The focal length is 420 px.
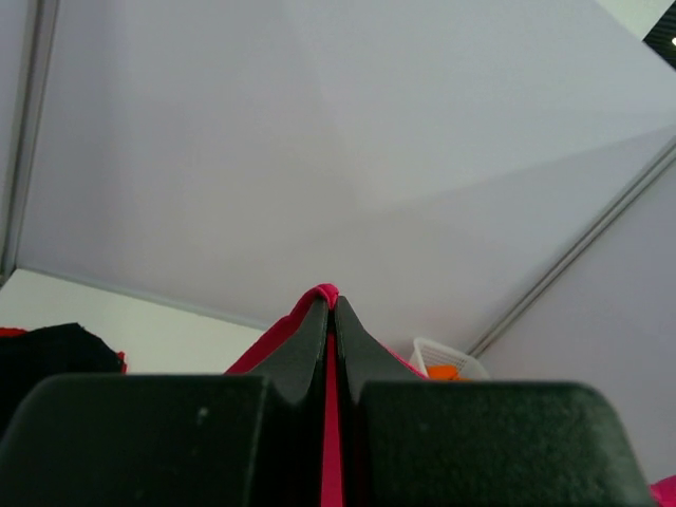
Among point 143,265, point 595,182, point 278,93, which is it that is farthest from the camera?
point 595,182

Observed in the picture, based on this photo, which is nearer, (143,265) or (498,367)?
(143,265)

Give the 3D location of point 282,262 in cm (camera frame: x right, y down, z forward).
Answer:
(-12.9, 1.5, 94.7)

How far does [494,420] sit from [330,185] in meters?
0.834

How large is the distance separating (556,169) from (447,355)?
0.584m

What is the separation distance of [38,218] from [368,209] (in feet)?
2.133

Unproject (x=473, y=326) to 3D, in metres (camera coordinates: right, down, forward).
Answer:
(0.391, 0.207, 1.203)

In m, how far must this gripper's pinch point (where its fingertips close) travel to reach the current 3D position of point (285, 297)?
0.873

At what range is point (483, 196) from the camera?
932 millimetres

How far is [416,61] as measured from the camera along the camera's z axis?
73.3cm

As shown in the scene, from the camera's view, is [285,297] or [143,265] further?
[285,297]

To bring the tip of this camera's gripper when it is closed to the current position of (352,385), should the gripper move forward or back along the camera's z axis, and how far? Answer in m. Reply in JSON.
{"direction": "back", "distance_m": 0.076}

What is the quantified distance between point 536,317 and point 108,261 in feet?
3.518

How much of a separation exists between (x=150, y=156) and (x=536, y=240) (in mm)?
900

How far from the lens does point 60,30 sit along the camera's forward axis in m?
0.618

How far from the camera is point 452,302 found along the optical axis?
1.124m

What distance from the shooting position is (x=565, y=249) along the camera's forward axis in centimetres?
107.8

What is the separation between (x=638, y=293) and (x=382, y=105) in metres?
0.710

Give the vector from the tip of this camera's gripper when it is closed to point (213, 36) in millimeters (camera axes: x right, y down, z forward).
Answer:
(-197, -369, 509)

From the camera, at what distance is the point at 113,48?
2.113ft

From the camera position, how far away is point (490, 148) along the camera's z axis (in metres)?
0.862

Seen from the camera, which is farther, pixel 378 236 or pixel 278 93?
pixel 378 236

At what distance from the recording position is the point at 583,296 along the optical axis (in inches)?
40.56

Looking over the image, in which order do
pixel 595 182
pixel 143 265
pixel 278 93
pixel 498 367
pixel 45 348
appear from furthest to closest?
pixel 498 367 > pixel 595 182 > pixel 143 265 > pixel 278 93 > pixel 45 348

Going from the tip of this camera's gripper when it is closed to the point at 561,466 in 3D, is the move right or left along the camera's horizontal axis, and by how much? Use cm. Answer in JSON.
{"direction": "right", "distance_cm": 2.0}

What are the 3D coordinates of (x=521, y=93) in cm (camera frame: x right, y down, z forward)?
(35.5, -31.6, 80.2)

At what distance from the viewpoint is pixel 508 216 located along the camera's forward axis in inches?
38.52
